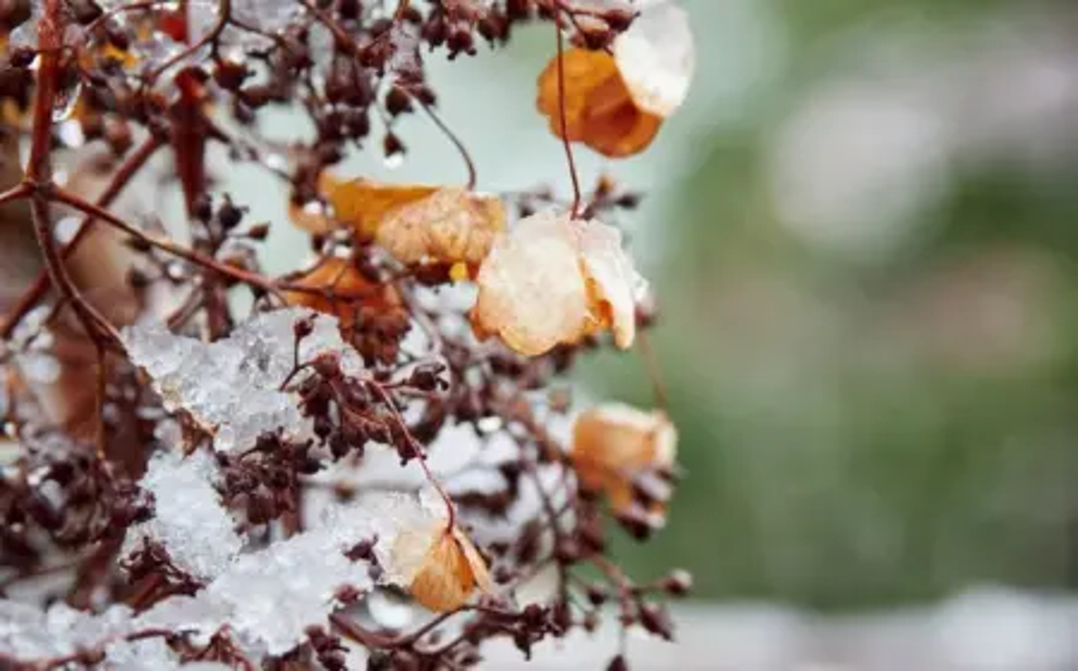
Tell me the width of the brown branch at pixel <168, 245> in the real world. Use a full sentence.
A gripper closing on the brown branch at pixel <168, 245> needs an opening of about 1 millimetre.
